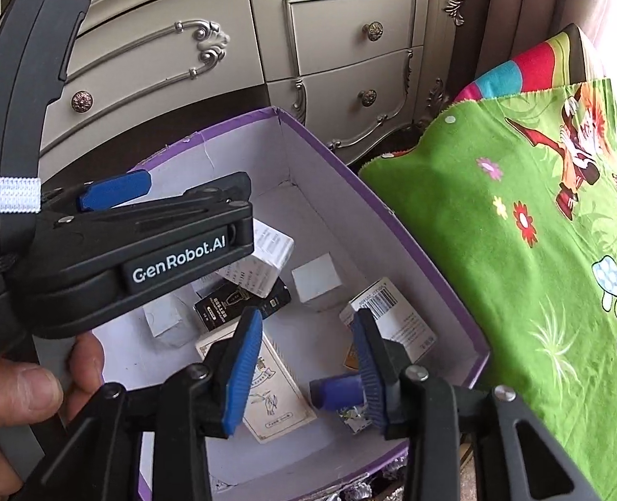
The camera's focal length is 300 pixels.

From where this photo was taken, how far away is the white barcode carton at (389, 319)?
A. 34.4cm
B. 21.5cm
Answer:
B
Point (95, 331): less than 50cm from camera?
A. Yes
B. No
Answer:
A
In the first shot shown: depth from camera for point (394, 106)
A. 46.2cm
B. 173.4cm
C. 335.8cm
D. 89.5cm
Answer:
A
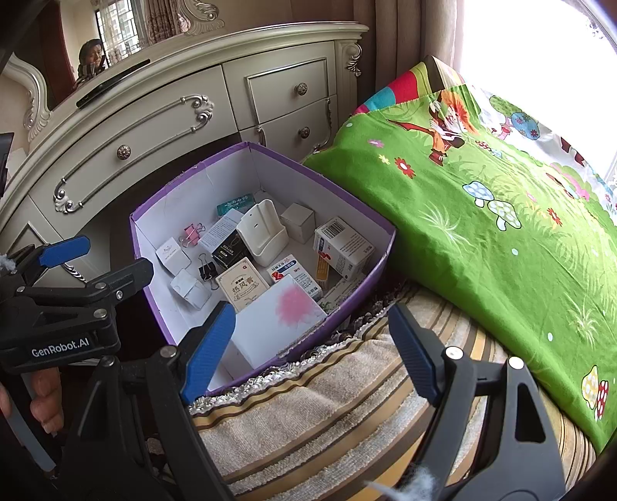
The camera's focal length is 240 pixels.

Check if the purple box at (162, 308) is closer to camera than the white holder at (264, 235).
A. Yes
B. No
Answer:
A
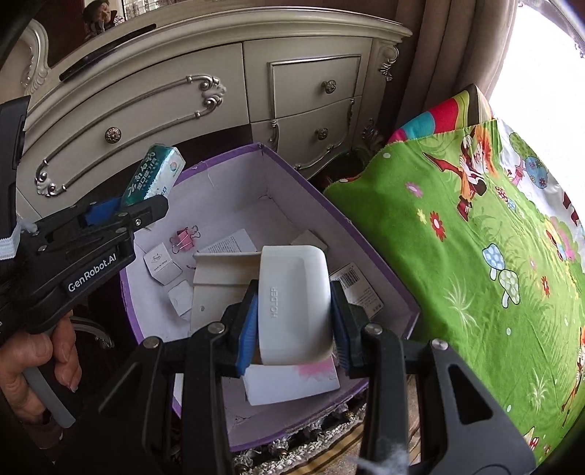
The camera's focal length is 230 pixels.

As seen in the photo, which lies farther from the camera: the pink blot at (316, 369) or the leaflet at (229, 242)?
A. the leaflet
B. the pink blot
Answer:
A
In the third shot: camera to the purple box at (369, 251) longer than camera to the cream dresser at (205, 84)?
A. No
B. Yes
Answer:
A
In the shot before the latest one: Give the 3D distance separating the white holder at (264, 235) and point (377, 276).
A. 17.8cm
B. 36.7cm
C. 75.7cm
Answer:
A
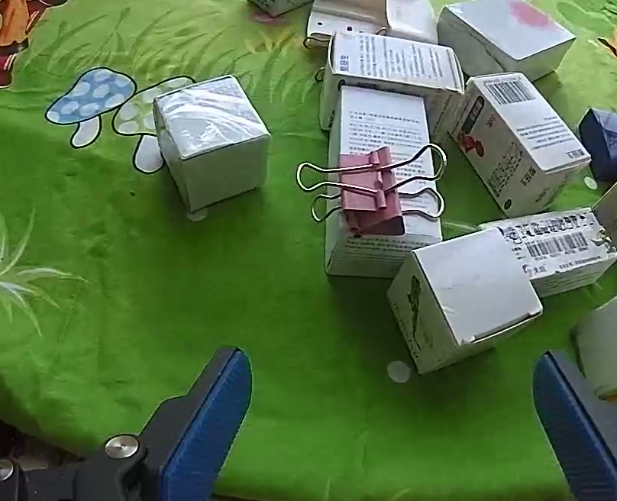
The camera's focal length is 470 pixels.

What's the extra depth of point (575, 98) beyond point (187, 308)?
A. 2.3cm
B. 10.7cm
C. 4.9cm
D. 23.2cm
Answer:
B
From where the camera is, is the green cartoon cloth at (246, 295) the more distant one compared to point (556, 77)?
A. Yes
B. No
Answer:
B
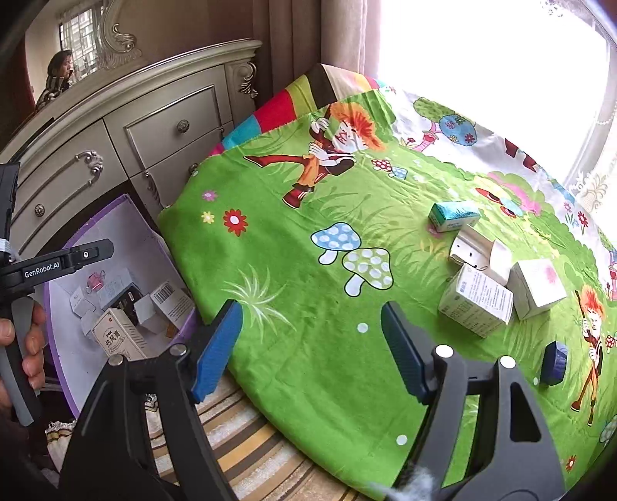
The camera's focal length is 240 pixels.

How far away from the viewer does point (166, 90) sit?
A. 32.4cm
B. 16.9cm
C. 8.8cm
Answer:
A
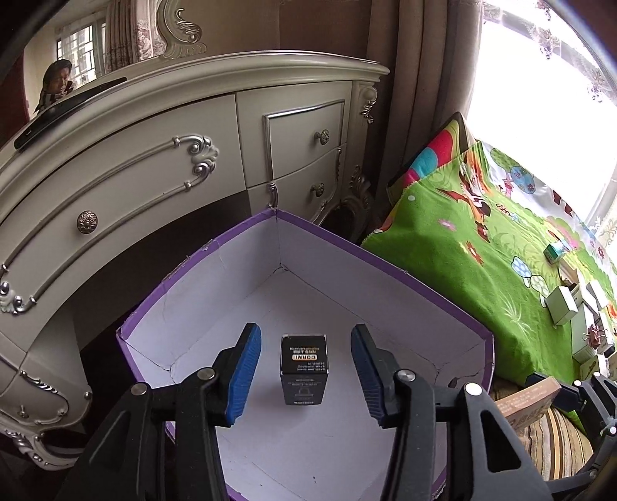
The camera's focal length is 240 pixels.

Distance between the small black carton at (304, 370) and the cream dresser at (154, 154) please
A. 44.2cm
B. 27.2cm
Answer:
B
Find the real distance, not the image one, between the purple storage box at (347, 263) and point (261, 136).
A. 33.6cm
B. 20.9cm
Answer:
B
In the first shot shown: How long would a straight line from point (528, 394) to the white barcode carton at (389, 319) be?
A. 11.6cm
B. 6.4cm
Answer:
A
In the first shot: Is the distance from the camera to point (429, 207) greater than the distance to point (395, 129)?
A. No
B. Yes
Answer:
A
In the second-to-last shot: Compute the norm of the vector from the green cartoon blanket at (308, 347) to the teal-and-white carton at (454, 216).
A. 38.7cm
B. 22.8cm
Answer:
B
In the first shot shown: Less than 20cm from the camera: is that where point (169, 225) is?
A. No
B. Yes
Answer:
B
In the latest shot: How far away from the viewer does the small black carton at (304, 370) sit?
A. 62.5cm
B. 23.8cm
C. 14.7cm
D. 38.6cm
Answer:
C
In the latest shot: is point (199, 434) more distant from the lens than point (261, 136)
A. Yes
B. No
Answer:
B
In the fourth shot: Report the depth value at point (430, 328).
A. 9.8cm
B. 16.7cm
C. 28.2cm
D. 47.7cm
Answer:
B
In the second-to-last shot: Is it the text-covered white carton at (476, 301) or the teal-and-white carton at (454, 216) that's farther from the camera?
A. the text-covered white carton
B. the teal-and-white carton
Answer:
B
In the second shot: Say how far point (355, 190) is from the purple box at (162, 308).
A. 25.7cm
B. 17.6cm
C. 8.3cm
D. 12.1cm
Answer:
A
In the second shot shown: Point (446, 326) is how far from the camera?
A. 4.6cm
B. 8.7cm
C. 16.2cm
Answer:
C
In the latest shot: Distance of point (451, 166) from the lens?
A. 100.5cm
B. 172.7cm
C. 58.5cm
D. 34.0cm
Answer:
D
